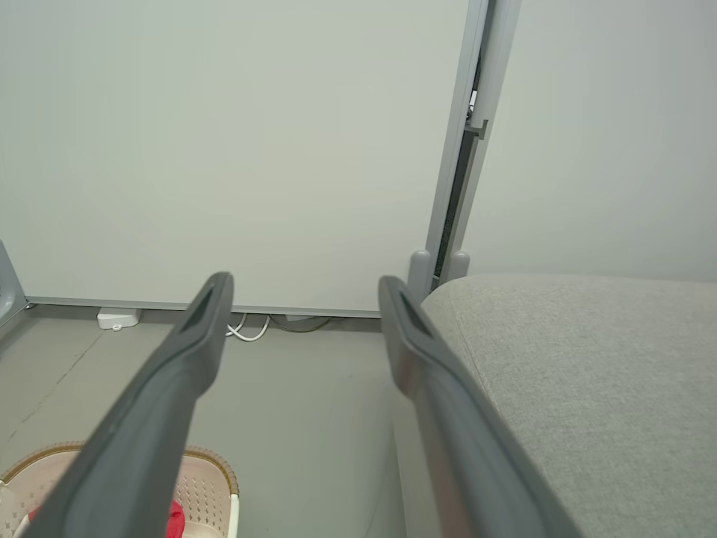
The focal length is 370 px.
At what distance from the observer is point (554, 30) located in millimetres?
586

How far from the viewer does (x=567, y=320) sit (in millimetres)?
392

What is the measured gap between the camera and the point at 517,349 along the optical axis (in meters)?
0.36

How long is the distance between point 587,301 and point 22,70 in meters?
0.92

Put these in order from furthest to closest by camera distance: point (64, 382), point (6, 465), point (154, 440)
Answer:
point (64, 382), point (6, 465), point (154, 440)

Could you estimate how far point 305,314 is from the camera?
0.84 metres

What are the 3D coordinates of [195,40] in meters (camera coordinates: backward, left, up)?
(-0.550, 0.263, 0.371)

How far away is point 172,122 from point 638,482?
0.74m

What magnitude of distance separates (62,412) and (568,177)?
3.404 ft

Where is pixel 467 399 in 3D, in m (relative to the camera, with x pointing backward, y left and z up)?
(-0.068, -0.019, -0.023)

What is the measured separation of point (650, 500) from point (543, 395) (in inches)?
3.60

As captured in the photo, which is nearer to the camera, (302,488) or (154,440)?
(154,440)

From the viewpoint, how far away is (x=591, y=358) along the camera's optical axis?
342 millimetres

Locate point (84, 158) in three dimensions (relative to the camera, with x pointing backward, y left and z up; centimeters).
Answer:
(-62.3, 52.0, 21.1)

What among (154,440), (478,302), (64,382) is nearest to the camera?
(154,440)

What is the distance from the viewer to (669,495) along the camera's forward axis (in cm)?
23.6

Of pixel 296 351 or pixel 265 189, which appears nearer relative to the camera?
pixel 265 189

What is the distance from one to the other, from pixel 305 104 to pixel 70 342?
74.6cm

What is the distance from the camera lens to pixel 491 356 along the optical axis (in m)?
0.36

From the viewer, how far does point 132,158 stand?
631mm

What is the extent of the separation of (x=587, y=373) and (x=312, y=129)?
0.53m

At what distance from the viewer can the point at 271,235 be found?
0.73 metres
